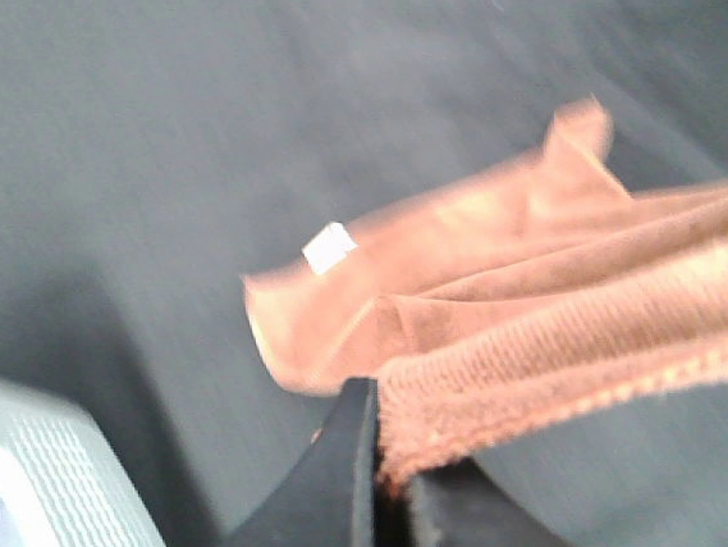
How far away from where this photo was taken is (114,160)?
494mm

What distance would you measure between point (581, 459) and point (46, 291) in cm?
38.9

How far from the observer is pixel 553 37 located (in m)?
0.50

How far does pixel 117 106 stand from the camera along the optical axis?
51.0 cm

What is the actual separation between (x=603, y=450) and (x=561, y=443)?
0.03 metres

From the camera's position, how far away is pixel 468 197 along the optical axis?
1.515 ft

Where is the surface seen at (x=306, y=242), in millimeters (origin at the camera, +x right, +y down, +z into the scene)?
(-43, -23, 468)

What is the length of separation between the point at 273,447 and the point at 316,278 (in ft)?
0.39

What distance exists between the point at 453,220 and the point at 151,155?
240 millimetres

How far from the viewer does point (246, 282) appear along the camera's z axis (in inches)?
18.12

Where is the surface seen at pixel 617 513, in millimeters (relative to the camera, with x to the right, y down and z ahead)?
(163, 153, 410)

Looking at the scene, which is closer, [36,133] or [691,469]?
[691,469]

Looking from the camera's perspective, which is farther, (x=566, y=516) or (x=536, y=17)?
(x=536, y=17)

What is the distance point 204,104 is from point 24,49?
160 mm

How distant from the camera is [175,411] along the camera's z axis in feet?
1.44

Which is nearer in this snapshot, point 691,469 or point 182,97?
point 691,469

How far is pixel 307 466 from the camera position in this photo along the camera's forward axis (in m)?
0.09

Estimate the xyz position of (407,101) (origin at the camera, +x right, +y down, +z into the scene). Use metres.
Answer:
(0.034, -0.136, 0.496)

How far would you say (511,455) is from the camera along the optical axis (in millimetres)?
417

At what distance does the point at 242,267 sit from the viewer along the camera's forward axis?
0.47 m

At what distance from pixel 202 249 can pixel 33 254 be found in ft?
0.40
